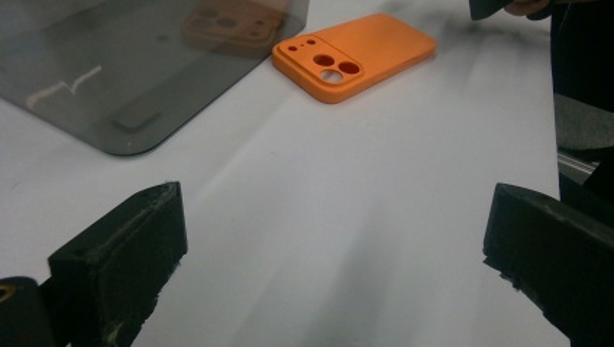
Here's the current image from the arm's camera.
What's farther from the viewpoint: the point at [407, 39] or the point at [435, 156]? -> point at [407, 39]
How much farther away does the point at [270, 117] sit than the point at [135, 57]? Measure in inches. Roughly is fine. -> 3
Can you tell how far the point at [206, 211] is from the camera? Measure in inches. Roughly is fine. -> 6
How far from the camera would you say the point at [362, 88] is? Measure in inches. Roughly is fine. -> 10
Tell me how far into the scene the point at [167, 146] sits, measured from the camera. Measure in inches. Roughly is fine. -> 7
